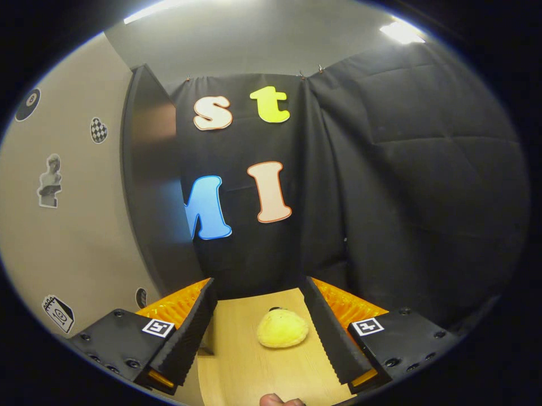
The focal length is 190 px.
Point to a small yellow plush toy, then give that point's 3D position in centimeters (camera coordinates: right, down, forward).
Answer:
(282, 329), at (4.4, 43.6, 42.4)

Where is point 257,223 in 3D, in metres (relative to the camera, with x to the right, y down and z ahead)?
(-0.061, 0.108, 0.826)

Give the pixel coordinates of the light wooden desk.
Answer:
(241,378)

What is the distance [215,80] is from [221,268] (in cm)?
114.4

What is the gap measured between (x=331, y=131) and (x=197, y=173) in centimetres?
68.2

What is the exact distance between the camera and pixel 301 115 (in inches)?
34.72

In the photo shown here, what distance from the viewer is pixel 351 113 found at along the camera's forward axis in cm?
69.1

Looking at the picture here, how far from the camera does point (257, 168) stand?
0.829 meters

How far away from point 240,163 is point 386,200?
2.184 feet

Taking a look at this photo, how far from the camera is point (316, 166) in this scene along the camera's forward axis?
2.797ft

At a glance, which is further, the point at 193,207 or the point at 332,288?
the point at 193,207

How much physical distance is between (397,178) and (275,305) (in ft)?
2.579

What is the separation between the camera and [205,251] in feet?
2.454

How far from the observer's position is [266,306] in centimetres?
67.6

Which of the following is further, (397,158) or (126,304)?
(397,158)

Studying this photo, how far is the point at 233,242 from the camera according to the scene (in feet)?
2.599

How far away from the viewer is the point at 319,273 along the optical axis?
869mm

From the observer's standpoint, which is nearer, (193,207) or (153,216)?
(153,216)

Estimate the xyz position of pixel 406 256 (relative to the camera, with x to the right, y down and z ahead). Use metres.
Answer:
(0.556, 0.237, 0.548)
